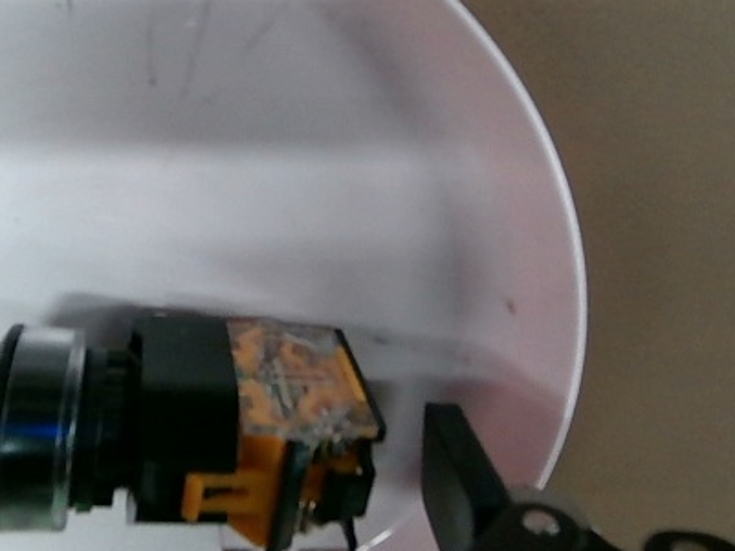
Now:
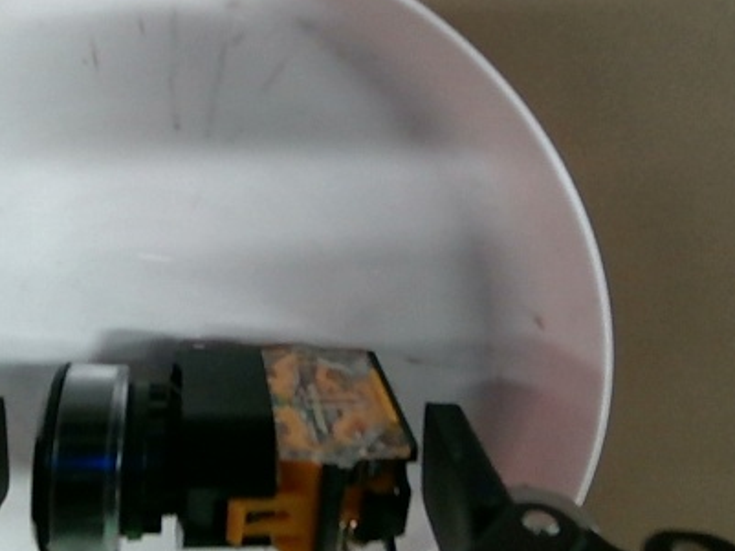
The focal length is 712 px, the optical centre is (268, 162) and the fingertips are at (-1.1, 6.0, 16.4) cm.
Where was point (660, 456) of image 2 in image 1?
[619, 449]
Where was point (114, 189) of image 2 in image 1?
[81, 145]
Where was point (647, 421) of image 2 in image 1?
[610, 415]
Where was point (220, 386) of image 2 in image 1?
[181, 356]
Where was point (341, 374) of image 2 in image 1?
[308, 350]
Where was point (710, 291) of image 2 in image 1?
[682, 288]
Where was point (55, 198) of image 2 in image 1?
[17, 151]
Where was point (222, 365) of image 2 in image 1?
[185, 335]
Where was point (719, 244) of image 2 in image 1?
[695, 240]
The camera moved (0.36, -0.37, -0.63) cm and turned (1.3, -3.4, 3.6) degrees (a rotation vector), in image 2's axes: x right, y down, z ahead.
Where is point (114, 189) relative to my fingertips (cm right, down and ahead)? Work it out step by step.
Match in image 1: (81, 145)
Lens distortion: small
With the camera's turn undone = (81, 145) rotated by (-1.3, 3.4, -3.6) degrees = (125, 172)
Shift in y = 172 − 189 = -17 px
Pixels from centre = 172 − 162 = 10 px
Depth = (focal length × move down − pixels from centre × move ahead) ÷ shift = (712 × (-0.37) − 10 × (-0.63)) ÷ (-17) = (-263.44 − (-6.3)) ÷ (-17) = -257.14 ÷ (-17) = 15.1 cm
Right of the camera = (x − centre x) × depth ÷ focal length = (114 − 268) × 15.1 ÷ 712 = -3.3 cm
Down from the camera = (y − centre y) × depth ÷ focal length = (189 − 162) × 15.1 ÷ 712 = 0.6 cm
Offset = (right, down, depth) − fingertips = (-3.3, 0.6, 15.1) − (-1.1, 6.0, 16.4) = (-2.2, -5.4, -1.3) cm
Would the fingertips close on that exact spot? no
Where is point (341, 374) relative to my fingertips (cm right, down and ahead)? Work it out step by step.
Match in image 1: (308, 350)
Lens distortion: small
With the camera's turn undone = (308, 350) rotated by (-1.3, 3.4, -3.6) degrees = (363, 364)
Shift in x = 363 − 341 = 22 px
Pixels from centre = 363 − 268 = 95 px
Depth = (focal length × move right − pixels from centre × move ahead) ÷ shift = (712 × 0.36 − 95 × (-0.63)) ÷ 22 = (256.32 − (-59.85)) ÷ 22 = 316.17 ÷ 22 = 14.4 cm
Right of the camera = (x − centre x) × depth ÷ focal length = (341 − 268) × 14.4 ÷ 712 = 1.5 cm
Down from the camera = (y − centre y) × depth ÷ focal length = (374 − 162) × 14.4 ÷ 712 = 4.3 cm
Offset = (right, down, depth) − fingertips = (1.5, 4.3, 14.4) − (-1.1, 6.0, 16.4) = (2.6, -1.7, -2.0) cm
Would the fingertips close on that exact spot? no
